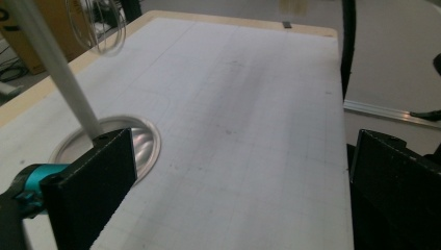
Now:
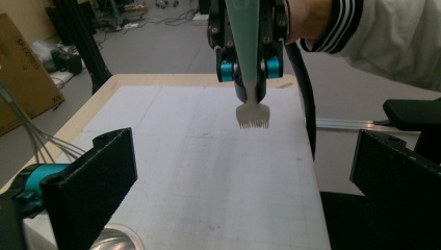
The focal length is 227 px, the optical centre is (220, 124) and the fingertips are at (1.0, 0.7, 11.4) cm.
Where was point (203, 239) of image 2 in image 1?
[218, 138]
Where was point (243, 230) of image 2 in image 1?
[260, 138]
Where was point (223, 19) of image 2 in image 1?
out of view
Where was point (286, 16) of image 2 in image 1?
out of view
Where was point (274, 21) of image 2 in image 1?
out of view
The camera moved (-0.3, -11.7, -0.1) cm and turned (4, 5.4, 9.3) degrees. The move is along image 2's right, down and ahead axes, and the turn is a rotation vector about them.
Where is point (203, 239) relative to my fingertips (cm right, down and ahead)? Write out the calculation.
In image 1: (218, 138)
Lens distortion: small
Without the rotation = (218, 138) rotated by (-4, -5.4, -9.3) degrees = (200, 156)
Shift in y = 156 - 239 = -83 px
Pixels from centre = 156 - 124 = 32 px
Depth = (focal length × move down - pixels from centre × move ahead) / shift = (227 × (-11.7) - 32 × (-0.1)) / (-83) = (-2655.9 - (-3.2)) / (-83) = -2652.7 / (-83) = 32.0 cm
Right of the camera = (x - centre x) × depth / focal length = (203 - 220) × 32.0 / 227 = -2.4 cm
Down from the camera = (y - centre y) × depth / focal length = (239 - 124) × 32.0 / 227 = 16.2 cm
From the fingertips = (right, down, depth) - fingertips = (-2.4, 16.2, 32.0) - (1.0, 0.7, 11.4) = (-3.4, 15.5, 20.6) cm
Between the fingers? no
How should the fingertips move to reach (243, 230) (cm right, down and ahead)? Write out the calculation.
In image 1: (260, 138)
Lens distortion: small
Without the rotation = (260, 138) rotated by (-4, -5.4, -9.3) degrees = (241, 149)
Shift in y = 149 - 230 = -81 px
Pixels from centre = 149 - 124 = 25 px
Depth = (focal length × move down - pixels from centre × move ahead) / shift = (227 × (-11.7) - 25 × (-0.1)) / (-81) = (-2655.9 - (-2.5)) / (-81) = -2653.4 / (-81) = 32.8 cm
Right of the camera = (x - centre x) × depth / focal length = (243 - 220) × 32.8 / 227 = 3.3 cm
Down from the camera = (y - centre y) × depth / focal length = (230 - 124) × 32.8 / 227 = 15.3 cm
From the fingertips = (right, down, depth) - fingertips = (3.3, 15.3, 32.8) - (1.0, 0.7, 11.4) = (2.3, 14.6, 21.4) cm
Between the fingers? no
